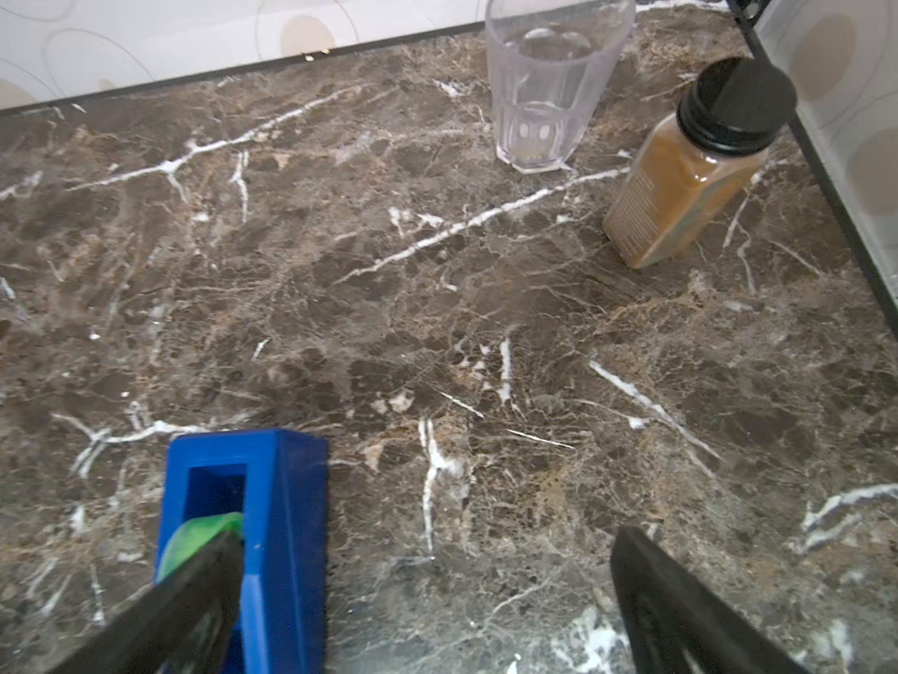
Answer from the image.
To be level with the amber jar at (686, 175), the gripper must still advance 13.8 cm.
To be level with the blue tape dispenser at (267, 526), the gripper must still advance 5.6 cm.
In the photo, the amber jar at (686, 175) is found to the right of the gripper.
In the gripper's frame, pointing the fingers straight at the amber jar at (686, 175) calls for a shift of 12.8 cm to the right and 7.1 cm up.
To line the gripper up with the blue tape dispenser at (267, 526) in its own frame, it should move 7.4 cm to the left and 6.4 cm down.
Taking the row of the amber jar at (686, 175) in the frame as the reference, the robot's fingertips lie below it.
